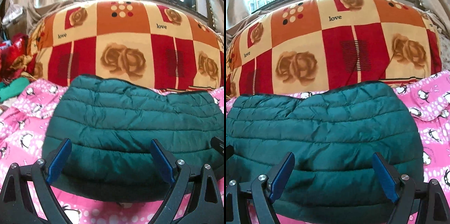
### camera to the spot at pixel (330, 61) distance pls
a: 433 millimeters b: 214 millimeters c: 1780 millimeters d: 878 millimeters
a: 433 millimeters

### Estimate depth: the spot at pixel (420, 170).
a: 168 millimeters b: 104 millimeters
b: 104 millimeters

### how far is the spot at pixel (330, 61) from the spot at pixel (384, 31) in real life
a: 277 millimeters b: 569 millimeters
a: 277 millimeters

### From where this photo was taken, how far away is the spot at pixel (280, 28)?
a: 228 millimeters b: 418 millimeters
b: 418 millimeters

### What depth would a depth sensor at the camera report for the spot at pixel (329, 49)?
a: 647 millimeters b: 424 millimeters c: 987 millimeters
b: 424 millimeters

